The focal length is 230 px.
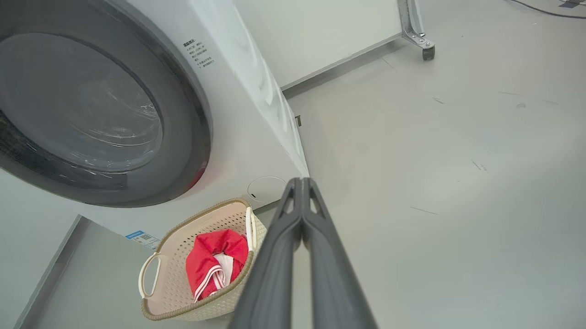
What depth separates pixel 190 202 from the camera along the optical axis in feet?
1.92

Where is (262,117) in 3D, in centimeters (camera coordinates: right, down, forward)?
(-5.9, -9.1, 44.9)

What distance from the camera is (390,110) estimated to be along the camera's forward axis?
73.3 cm

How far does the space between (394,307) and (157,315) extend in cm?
43.0

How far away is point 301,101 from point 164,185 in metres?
0.71

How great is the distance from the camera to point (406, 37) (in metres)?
0.89

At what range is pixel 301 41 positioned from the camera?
89.7cm

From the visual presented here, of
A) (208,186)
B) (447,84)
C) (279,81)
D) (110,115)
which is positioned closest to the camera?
(110,115)

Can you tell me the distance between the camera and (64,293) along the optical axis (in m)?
0.83

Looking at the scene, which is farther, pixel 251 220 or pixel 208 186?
pixel 208 186

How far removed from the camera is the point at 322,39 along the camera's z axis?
89.7 centimetres

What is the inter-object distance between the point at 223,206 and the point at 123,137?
26.7cm

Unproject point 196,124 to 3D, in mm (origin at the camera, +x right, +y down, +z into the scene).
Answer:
(-167, -68, 394)

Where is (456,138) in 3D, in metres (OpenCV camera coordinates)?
(0.412, -0.061, 0.557)

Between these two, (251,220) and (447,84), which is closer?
(251,220)

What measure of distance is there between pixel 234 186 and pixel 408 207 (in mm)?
409

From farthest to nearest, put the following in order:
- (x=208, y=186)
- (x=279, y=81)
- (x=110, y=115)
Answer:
(x=279, y=81), (x=208, y=186), (x=110, y=115)

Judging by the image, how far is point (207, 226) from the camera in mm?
579

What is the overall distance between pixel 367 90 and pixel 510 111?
434mm

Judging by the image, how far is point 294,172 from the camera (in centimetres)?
56.7

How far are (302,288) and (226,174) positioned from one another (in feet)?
0.99

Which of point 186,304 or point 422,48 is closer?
point 186,304

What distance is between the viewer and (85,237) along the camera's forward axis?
3.407ft
